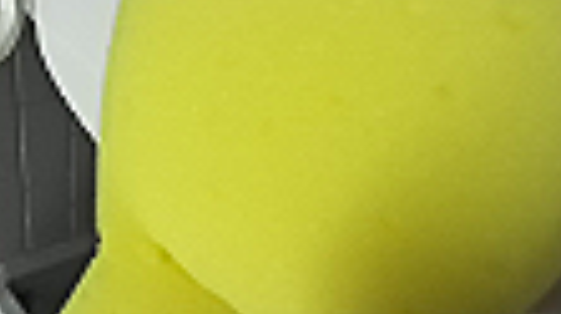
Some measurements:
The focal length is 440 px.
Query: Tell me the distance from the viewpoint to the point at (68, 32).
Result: Close to 24.1 centimetres.
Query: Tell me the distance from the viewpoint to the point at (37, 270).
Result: Close to 78.5 centimetres.
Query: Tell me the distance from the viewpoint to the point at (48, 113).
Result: Close to 67.2 centimetres.
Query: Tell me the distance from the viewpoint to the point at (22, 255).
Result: Close to 78.5 centimetres.
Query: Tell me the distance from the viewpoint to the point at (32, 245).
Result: Close to 79.1 centimetres.
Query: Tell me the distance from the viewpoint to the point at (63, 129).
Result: Close to 71.1 centimetres.
